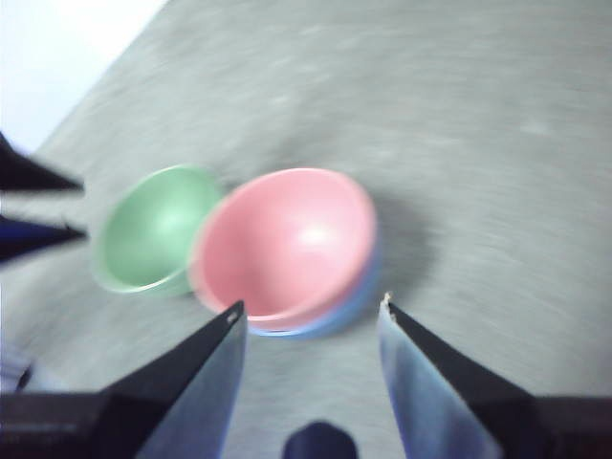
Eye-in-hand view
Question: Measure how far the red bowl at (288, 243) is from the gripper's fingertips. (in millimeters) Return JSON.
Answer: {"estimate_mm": 282}

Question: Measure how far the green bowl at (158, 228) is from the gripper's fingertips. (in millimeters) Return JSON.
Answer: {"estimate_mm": 410}

